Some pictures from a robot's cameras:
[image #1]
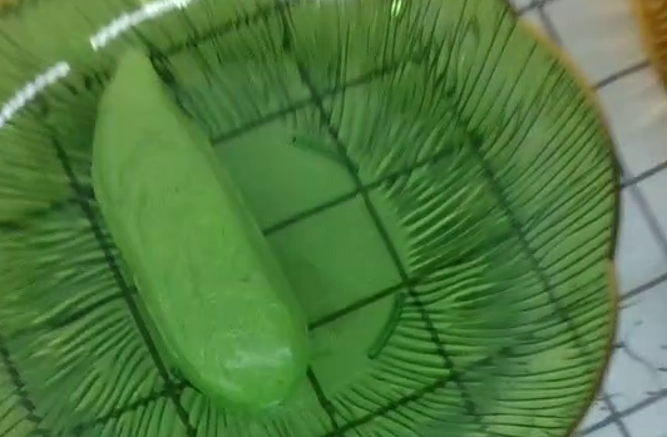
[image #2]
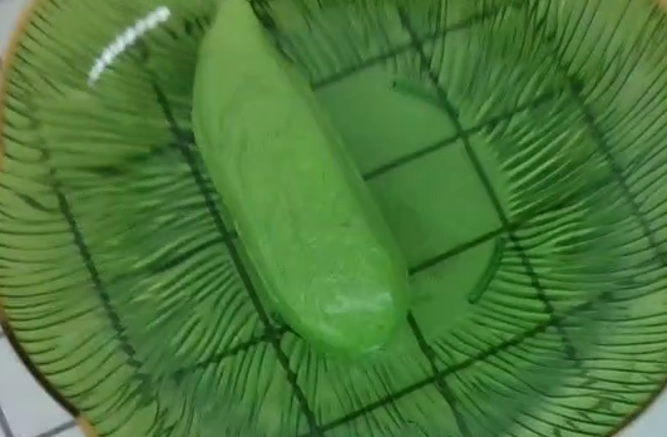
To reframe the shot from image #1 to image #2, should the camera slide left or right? left
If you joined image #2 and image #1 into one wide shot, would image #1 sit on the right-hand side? yes
